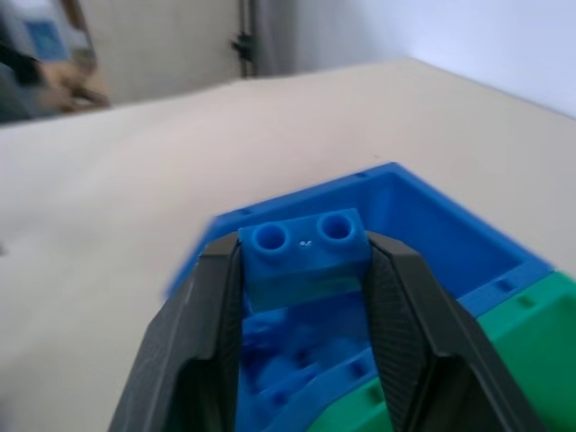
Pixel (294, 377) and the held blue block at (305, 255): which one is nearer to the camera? The held blue block at (305, 255).
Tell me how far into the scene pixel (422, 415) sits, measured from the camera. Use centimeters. 6.4 centimeters.
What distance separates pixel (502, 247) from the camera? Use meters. 0.178 meters.
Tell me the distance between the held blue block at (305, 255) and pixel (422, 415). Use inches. 1.6 inches.
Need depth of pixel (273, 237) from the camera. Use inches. 3.6 inches.
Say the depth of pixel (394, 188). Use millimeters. 246 millimeters.
